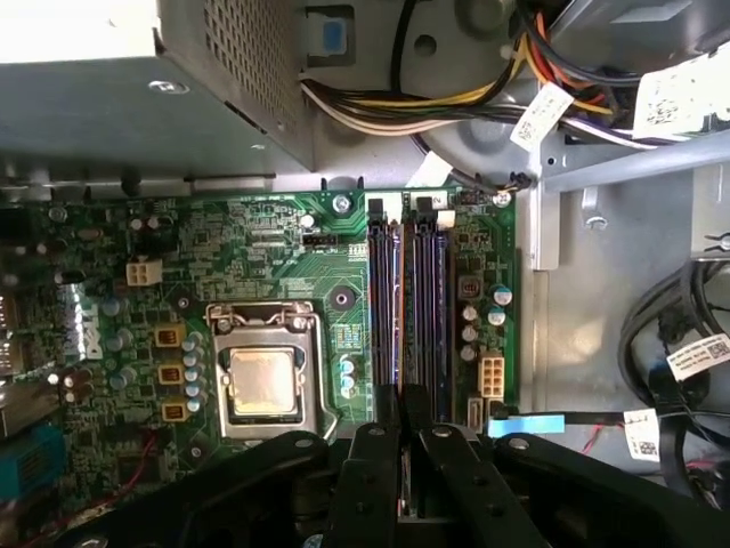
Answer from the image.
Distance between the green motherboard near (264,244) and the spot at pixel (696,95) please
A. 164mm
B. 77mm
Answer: A
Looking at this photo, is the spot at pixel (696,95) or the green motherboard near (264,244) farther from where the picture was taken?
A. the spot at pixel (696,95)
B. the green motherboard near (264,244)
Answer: B
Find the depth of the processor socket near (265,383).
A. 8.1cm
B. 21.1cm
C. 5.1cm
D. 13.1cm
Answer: B
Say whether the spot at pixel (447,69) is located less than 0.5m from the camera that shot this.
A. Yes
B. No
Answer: A
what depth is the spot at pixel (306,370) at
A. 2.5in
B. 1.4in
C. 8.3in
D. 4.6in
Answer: C
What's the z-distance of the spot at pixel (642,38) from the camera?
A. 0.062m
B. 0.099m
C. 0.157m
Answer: C
